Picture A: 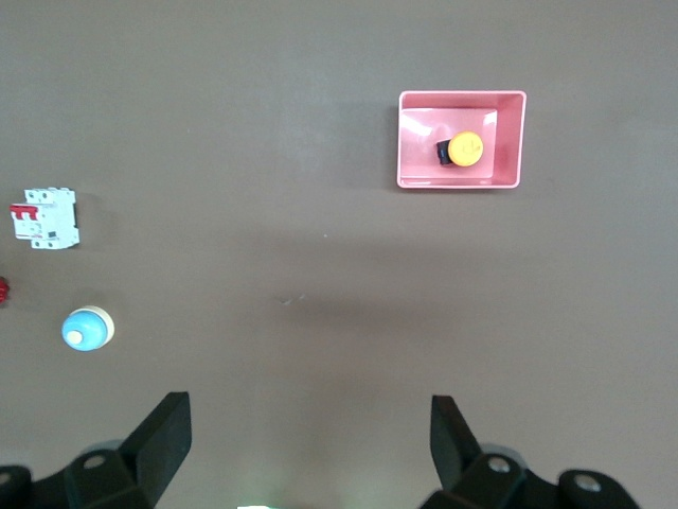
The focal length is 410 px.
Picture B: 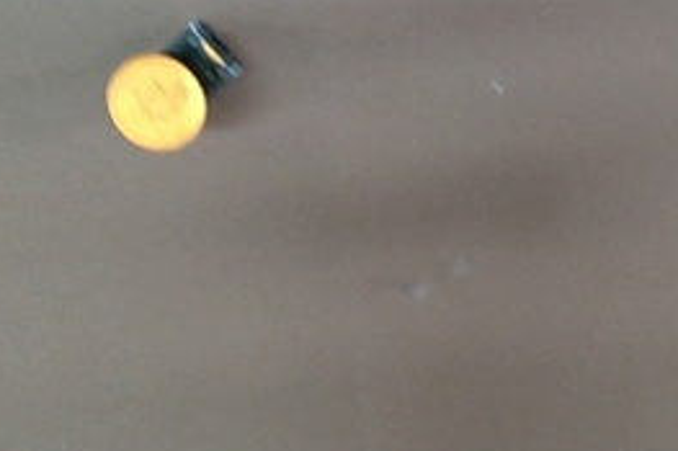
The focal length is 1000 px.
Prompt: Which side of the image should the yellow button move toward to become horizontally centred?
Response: right

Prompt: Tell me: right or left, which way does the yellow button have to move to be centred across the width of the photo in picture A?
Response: left

